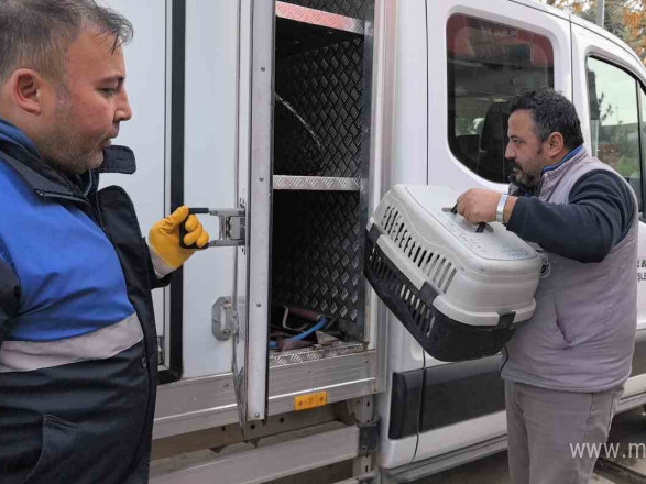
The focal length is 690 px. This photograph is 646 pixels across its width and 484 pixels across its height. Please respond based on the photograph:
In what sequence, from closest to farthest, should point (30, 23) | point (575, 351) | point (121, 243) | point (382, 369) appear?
point (30, 23)
point (121, 243)
point (575, 351)
point (382, 369)

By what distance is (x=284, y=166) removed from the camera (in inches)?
114

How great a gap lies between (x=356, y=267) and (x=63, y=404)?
4.86 feet

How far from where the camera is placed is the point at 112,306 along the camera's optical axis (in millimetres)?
1286

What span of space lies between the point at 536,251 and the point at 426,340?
0.44 meters

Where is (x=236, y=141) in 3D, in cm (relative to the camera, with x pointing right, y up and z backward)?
(-23, 27, -188)

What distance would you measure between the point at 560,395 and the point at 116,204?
4.69 ft

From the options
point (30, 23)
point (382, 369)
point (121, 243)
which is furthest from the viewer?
point (382, 369)

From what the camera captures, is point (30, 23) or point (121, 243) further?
point (121, 243)

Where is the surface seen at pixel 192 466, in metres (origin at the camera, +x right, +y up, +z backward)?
(-0.41, -0.71, -2.20)

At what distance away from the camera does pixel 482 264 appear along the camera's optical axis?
1890mm

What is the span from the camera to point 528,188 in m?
2.30

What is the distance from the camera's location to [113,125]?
139 cm

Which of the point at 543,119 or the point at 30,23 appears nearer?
the point at 30,23

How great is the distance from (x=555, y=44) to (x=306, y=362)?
1.85m

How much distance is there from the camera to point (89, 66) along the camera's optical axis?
4.21ft

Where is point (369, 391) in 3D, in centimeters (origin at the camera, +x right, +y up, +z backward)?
(17, -55, -251)

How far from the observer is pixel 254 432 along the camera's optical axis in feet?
7.91

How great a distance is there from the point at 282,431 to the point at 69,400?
1.36 meters

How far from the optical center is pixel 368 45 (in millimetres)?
2419

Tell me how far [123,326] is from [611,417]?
166 cm

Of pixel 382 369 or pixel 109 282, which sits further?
pixel 382 369

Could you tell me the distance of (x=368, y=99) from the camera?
243cm
